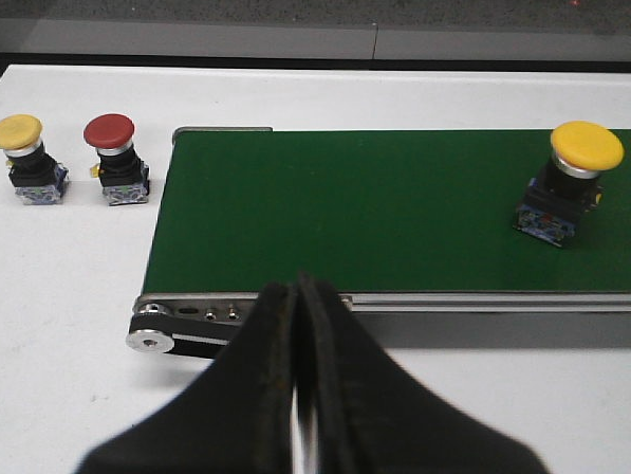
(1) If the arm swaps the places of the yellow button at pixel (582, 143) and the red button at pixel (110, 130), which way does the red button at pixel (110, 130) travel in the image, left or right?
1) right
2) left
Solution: 1
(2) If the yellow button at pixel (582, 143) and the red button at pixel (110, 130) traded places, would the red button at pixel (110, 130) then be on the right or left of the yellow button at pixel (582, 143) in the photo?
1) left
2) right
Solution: 2
